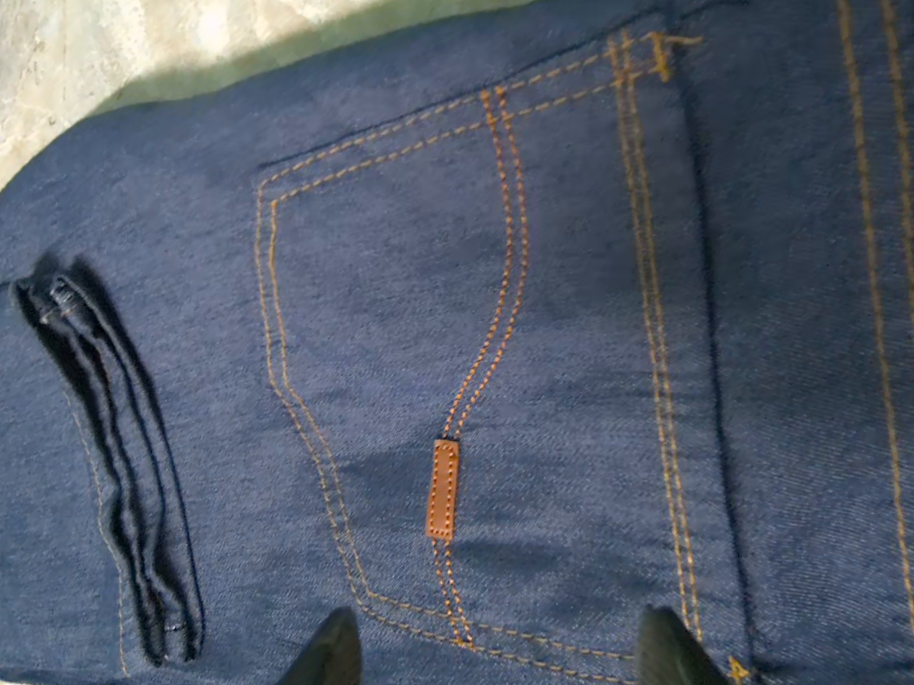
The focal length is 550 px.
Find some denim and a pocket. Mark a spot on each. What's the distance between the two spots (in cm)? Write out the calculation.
Denim: pixel (695, 233), depth ≈ 13.2 cm
Pocket: pixel (478, 249), depth ≈ 15.6 cm
Offset in the image plane ≈ 5.3 cm
Depth offset = 15.6 - 13.2 = 2.4 cm
Distance = √(offset in the image plane² + depth offset²) = √(5.3² + 2.4²) = 5.8 cm
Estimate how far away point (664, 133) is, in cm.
13.0
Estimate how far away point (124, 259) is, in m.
0.207
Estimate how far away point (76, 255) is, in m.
0.217
